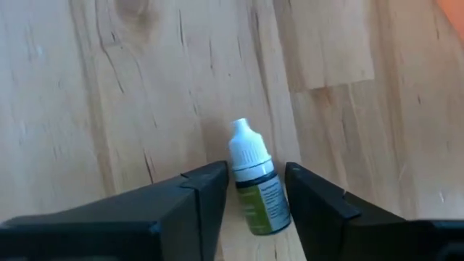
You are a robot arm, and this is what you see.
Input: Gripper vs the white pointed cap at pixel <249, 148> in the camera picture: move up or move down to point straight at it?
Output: up
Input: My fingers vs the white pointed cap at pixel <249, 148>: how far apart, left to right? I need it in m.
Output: left: 0.006
